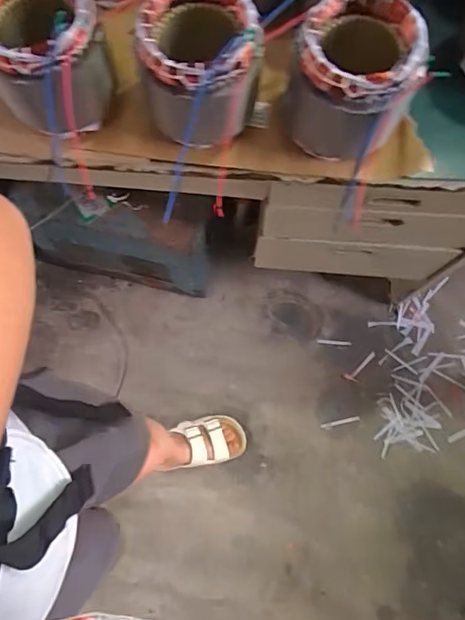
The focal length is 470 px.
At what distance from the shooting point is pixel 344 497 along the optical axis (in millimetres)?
1323

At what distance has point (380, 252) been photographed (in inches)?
39.86

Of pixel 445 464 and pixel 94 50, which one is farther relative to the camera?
pixel 445 464

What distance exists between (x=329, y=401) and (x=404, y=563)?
45.3 centimetres

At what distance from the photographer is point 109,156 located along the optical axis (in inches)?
26.83

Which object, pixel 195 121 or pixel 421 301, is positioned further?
pixel 421 301

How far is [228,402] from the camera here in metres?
1.37

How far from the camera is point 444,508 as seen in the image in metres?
1.32

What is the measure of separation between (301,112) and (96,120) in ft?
0.94

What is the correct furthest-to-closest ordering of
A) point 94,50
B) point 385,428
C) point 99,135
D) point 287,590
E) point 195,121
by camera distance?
point 385,428 → point 287,590 → point 99,135 → point 195,121 → point 94,50

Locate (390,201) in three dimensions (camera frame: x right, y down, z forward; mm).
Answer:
(263, -181, 789)

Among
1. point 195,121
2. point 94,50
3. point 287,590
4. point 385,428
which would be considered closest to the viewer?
point 94,50

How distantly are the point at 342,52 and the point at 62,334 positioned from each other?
1096 millimetres

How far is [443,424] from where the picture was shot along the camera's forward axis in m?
1.36

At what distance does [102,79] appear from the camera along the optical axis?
57.8 cm

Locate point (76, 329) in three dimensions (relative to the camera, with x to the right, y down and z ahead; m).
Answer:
(-0.463, 0.058, 1.403)

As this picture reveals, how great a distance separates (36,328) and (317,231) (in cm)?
89.6

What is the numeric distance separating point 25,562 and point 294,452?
1.05 m

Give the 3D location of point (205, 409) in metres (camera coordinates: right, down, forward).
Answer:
(-0.079, 0.283, 1.371)

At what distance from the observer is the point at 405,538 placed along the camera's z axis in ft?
4.29

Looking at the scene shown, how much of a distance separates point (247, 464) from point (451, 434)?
0.57 meters

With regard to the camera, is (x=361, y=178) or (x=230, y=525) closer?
(x=361, y=178)

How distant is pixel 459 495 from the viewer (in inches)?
52.20
